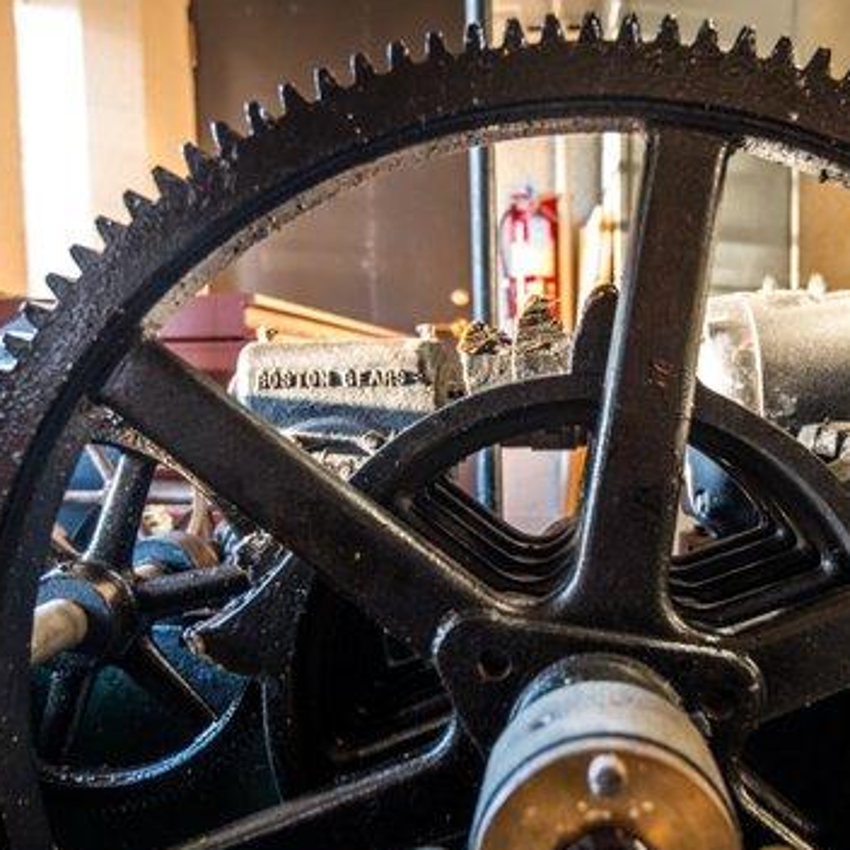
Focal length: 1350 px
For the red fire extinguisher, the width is 0.2 m.
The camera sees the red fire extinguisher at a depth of 4.6 m.
